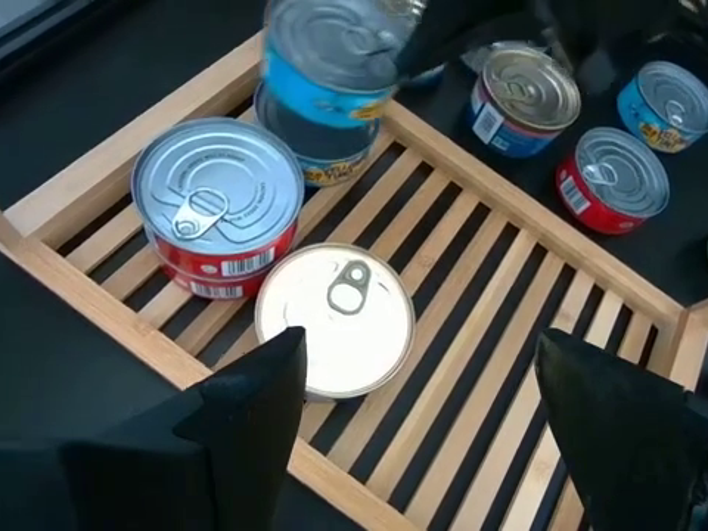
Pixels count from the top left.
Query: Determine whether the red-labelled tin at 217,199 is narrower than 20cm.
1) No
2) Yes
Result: 2
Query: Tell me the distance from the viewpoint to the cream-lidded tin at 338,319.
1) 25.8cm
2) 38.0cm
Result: 1
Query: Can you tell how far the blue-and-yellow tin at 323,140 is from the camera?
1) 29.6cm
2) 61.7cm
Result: 1
